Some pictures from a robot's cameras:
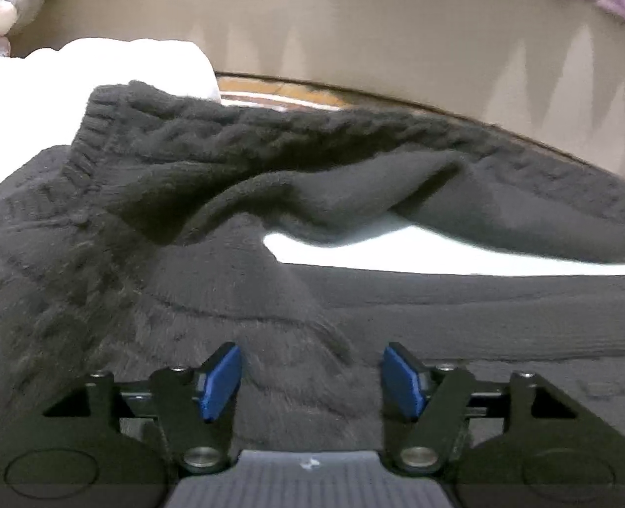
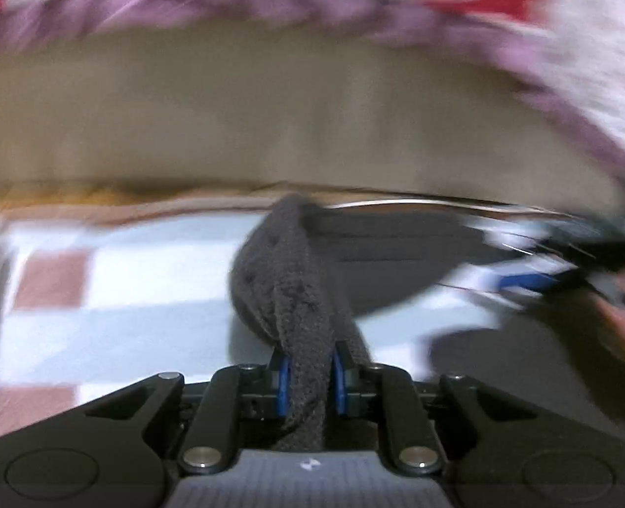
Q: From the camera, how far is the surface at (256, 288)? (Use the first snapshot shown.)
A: 16.8 centimeters
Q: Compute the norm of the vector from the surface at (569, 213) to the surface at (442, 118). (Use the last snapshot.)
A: 37.3 centimeters
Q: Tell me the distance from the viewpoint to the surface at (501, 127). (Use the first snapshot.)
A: 35.3 centimeters
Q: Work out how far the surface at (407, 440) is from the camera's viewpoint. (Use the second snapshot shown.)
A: 6.4 centimeters
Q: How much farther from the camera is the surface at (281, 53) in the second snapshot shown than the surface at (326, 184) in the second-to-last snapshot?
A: 10.8 centimeters
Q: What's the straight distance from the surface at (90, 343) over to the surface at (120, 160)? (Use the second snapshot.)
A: 20.4 centimeters
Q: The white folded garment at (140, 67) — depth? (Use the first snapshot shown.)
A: 23.5 centimeters
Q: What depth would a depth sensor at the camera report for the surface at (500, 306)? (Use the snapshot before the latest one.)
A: 18.0 centimeters
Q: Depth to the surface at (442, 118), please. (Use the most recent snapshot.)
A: 39.5 centimeters
